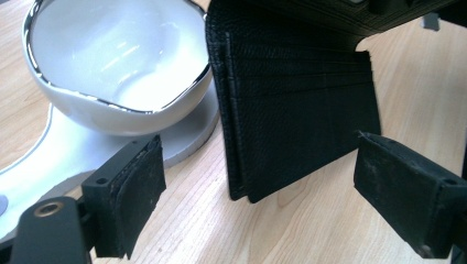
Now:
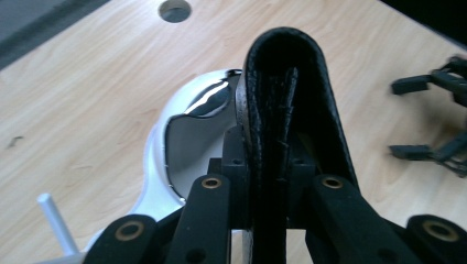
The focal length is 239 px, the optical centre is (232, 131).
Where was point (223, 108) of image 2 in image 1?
out of view
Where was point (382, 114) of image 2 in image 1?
hidden
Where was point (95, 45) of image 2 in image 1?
[14, 21]
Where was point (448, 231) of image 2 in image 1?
on the gripper
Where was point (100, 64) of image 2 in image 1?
[18, 35]
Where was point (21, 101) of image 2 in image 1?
out of view
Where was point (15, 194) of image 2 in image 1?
out of view
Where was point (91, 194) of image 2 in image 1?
out of view
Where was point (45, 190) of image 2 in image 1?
out of view
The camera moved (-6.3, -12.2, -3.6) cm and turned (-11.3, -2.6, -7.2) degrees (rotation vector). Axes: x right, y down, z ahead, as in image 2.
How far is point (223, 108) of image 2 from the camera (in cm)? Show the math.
In image 1: out of view, so can't triangulate
Depth by eye ≈ 17.8 cm
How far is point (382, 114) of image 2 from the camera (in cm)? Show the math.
In image 1: hidden, so can't triangulate
Depth by eye ≈ 31.6 cm
